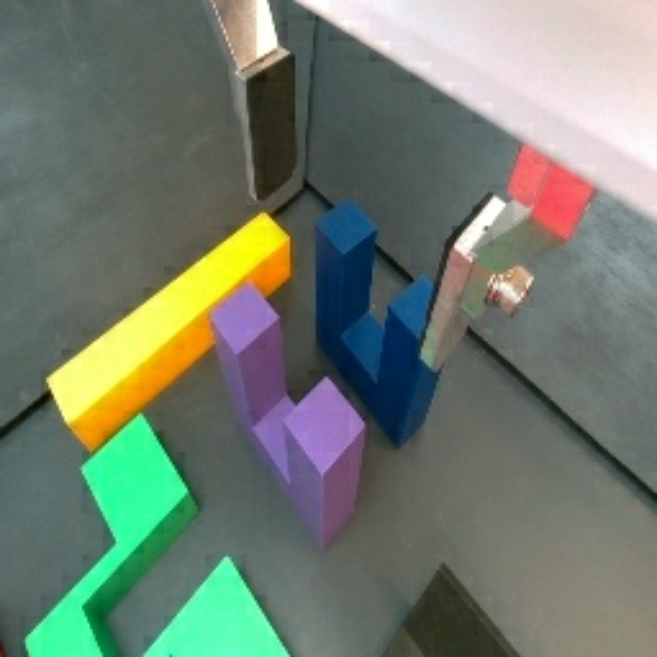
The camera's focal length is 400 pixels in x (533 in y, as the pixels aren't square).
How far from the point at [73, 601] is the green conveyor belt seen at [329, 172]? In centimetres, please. no green conveyor belt visible
Locate a blue block with one point. [373, 322]
How much distance lies between the point at [26, 524] and the point at [301, 91], point to point? In centimetres, please. about 37.5cm
